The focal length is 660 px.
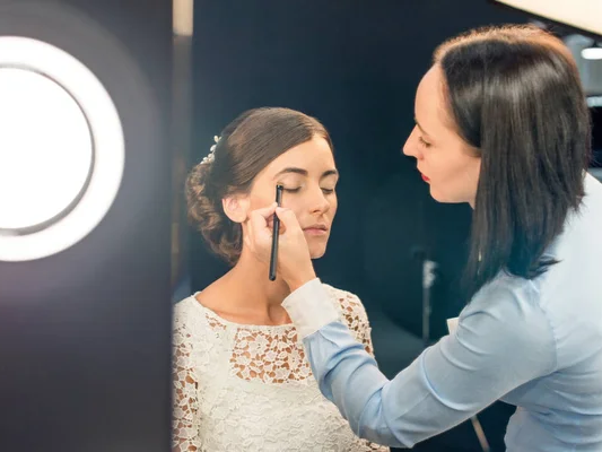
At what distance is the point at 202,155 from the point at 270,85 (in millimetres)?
154

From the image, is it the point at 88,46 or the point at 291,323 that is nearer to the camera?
the point at 88,46

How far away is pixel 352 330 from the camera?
107cm

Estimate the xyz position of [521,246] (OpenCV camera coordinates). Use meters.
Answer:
(0.29, 0.03, 0.89)

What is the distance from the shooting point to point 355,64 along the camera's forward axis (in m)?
1.06

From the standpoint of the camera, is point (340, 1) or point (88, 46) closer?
point (88, 46)

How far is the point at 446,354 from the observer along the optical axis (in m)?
0.90

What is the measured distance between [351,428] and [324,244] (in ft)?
0.92

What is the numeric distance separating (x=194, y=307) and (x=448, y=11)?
638 mm

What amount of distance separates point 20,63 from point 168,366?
1.48 feet

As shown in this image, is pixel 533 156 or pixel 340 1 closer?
pixel 533 156

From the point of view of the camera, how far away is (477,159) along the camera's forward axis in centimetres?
94

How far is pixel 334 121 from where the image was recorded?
3.42ft

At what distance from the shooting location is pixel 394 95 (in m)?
1.08

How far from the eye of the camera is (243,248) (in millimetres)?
1011

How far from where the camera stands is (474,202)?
0.95m

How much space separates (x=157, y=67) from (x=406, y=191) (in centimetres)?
44

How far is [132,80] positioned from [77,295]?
30 centimetres

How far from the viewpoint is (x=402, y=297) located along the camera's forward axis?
1.11 metres

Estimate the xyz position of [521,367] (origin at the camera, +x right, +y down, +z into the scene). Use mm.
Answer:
(287, 185, 870)

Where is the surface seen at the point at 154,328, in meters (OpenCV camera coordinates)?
(-0.21, 0.14, 0.93)
